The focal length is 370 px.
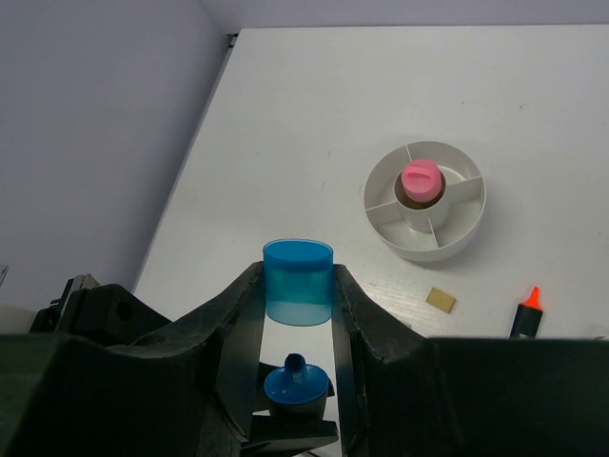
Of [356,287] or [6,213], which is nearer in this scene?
[356,287]

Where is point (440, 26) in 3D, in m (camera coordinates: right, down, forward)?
(0.220, -0.345, 0.639)

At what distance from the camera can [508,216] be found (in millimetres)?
509

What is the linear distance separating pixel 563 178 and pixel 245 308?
0.542m

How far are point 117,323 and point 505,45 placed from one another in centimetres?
66.9

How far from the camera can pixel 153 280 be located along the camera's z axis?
69.2cm

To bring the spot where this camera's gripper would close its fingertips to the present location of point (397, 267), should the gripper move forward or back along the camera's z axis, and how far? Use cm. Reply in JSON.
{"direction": "forward", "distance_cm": 39.3}

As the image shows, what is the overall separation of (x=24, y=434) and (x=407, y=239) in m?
0.526

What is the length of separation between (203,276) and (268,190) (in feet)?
0.622

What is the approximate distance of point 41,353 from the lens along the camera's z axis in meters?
0.033

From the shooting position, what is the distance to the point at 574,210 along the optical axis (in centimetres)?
48.3

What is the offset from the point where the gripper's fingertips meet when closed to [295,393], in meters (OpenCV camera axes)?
(-0.001, 0.051, 0.006)

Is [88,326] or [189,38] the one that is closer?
[88,326]

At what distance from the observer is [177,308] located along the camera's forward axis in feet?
2.150

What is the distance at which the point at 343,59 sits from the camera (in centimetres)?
69.0

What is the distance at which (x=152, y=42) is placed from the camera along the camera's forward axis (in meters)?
0.691

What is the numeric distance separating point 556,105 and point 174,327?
61.9 cm

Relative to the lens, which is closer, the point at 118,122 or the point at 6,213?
the point at 6,213

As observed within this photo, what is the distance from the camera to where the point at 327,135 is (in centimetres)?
65.1

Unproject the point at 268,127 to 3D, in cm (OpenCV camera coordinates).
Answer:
(-8.3, -18.6, 70.2)

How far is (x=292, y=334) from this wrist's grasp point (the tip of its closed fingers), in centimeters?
44.3

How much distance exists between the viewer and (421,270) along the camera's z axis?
0.529m

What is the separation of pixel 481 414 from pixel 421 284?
517mm

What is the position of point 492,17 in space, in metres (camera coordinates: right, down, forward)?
(0.289, -0.335, 0.594)

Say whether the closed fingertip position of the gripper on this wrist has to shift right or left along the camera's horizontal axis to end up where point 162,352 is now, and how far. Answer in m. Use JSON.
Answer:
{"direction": "left", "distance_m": 0.020}

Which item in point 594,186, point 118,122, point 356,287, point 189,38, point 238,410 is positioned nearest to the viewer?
point 238,410

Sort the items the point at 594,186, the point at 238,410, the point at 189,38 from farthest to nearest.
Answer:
1. the point at 189,38
2. the point at 594,186
3. the point at 238,410
